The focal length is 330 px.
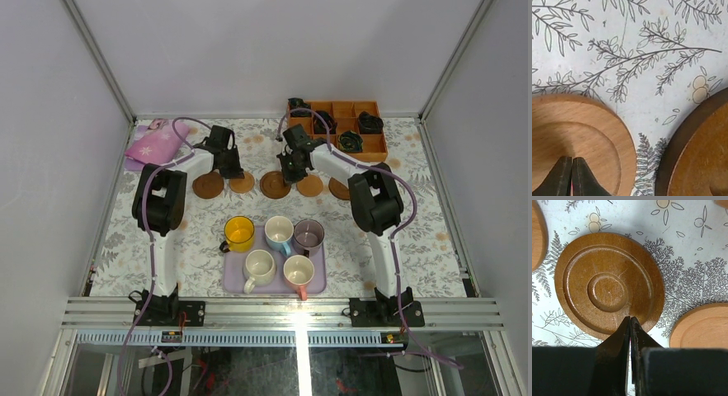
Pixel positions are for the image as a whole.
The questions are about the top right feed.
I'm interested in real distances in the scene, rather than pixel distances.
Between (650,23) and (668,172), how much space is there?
0.080 metres

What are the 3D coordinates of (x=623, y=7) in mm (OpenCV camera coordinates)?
(-3, -39, 149)

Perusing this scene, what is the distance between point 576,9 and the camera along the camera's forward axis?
0.137 metres

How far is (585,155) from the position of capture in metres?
0.154

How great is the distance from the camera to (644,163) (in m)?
0.183

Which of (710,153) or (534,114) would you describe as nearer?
(534,114)

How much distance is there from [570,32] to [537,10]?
17 millimetres

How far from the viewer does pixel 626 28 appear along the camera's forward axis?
152 millimetres

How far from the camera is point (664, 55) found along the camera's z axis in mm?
168

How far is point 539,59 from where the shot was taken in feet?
0.443

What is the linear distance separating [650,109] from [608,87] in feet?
0.094

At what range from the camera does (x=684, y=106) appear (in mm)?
186

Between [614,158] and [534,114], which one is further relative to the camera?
[614,158]

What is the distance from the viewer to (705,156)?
19.4cm

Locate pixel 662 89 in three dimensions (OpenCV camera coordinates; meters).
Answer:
(0.016, -0.004, 0.174)

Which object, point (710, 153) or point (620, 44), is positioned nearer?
point (620, 44)

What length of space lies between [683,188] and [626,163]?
45mm
